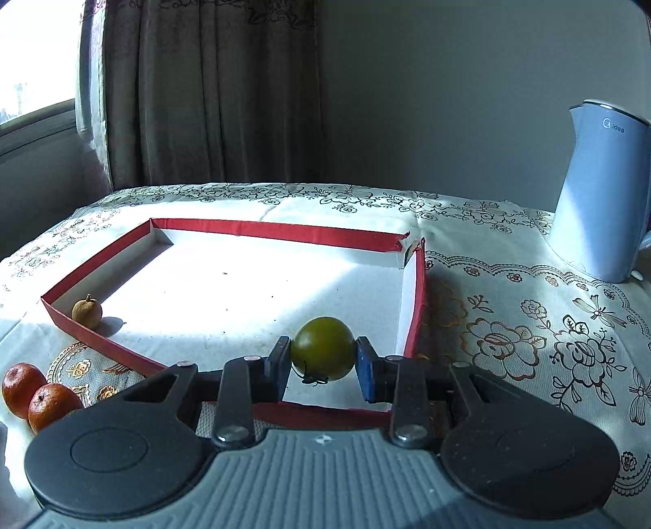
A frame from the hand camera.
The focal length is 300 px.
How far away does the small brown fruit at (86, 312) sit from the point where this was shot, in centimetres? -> 20.0 centimetres
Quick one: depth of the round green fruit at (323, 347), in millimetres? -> 121 millimetres
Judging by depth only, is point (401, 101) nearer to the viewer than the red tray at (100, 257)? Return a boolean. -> false
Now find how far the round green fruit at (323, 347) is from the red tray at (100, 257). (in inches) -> 11.4 inches
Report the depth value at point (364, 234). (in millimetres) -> 287 millimetres
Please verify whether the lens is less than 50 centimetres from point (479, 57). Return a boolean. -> false
